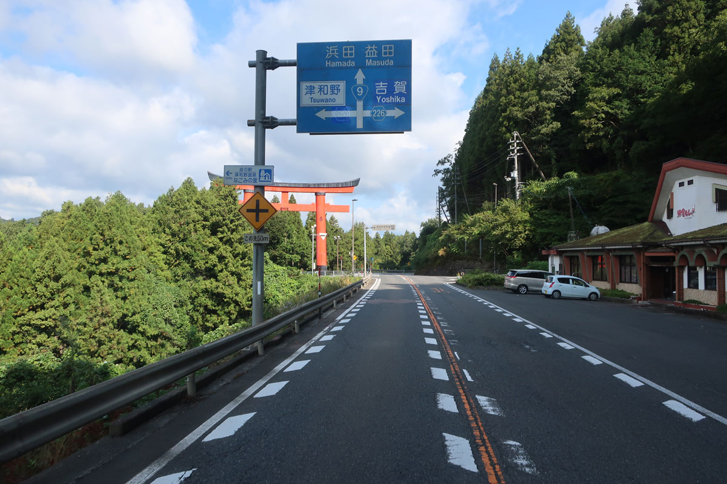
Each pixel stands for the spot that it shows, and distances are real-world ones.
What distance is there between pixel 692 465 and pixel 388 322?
10246 millimetres

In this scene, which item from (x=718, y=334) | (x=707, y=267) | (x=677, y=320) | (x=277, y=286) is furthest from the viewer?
(x=277, y=286)

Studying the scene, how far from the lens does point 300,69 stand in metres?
10.1

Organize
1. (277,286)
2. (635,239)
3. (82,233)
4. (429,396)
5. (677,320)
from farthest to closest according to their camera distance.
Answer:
(277,286) > (82,233) > (635,239) > (677,320) > (429,396)

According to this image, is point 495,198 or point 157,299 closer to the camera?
point 157,299

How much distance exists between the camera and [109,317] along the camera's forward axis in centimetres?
3066

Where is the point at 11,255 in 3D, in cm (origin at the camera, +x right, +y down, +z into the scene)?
(-2471, 96, 3125)

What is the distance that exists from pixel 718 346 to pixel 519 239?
37.1 meters

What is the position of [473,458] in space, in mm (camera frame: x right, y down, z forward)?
(962, 1894, 3891)

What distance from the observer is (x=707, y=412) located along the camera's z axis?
534 centimetres

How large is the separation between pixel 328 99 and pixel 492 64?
72.5 m

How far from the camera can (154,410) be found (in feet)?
16.6

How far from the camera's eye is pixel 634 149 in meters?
40.6

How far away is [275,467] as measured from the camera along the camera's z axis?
12.2 feet

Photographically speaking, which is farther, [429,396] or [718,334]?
[718,334]

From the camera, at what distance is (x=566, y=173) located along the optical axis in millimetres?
46688

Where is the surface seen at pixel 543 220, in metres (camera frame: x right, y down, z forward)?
(18.46, -2.21, 45.72)

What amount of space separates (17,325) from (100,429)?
98.5ft

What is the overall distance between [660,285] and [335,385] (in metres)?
25.5

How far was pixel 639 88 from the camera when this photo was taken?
4338 cm

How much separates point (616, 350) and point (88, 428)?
962 cm

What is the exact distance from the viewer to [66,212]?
4194 cm

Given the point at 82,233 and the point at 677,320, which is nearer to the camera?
the point at 677,320
